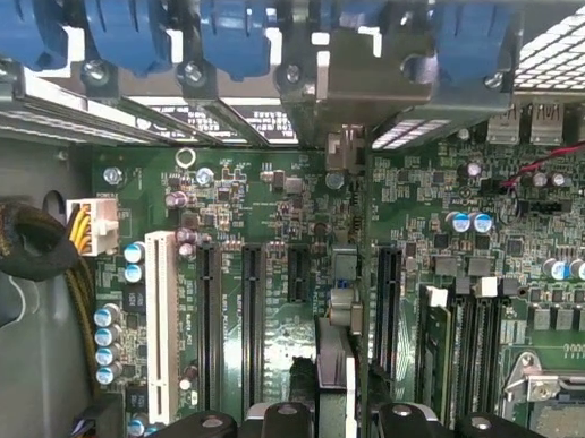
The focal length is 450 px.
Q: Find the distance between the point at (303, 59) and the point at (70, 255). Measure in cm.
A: 12 cm
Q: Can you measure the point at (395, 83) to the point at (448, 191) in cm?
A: 12 cm
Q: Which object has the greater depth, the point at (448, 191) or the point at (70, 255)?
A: the point at (448, 191)
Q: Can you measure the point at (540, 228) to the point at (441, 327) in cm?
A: 7 cm
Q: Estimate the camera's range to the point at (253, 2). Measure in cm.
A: 8 cm
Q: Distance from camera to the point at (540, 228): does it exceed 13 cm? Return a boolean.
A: true
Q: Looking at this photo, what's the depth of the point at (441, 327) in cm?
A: 18 cm
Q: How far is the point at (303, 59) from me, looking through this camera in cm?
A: 9 cm
